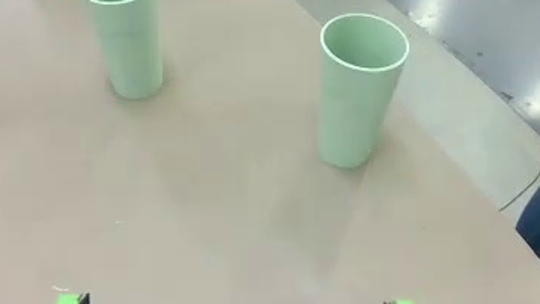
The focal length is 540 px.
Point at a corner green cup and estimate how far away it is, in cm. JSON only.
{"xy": [121, 5], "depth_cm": 56.9}
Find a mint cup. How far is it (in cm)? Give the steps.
Position in the image: (366, 48)
Opposite edges: (322, 90), (393, 92)
Size in pixels = √((393 − 322)² + (92 − 90)²) = 71 px
Real size ≈ 7.1 cm
Distance from the camera = focal length × real size ÷ size in pixels = 540 × 7.1 ÷ 71 = 54.0 cm
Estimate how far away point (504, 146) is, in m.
1.715
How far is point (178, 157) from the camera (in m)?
0.632
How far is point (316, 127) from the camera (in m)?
0.648
